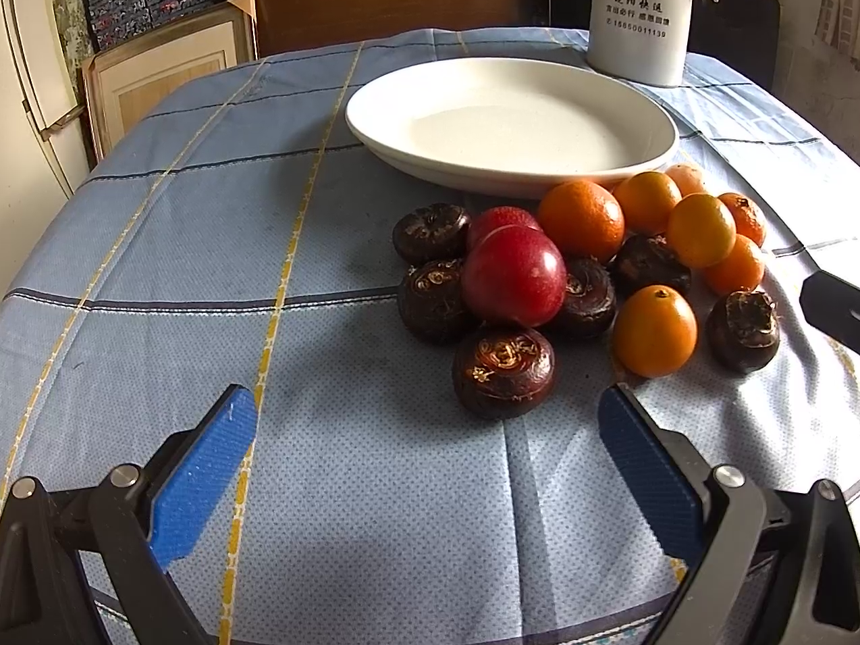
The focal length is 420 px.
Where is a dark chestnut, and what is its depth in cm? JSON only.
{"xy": [505, 369], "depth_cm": 14.8}
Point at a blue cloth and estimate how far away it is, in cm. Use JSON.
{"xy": [493, 561], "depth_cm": 11.3}
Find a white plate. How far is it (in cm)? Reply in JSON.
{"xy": [490, 125], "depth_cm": 32.5}
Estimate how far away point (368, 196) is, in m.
0.27
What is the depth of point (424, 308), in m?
0.17
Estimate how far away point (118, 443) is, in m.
0.14
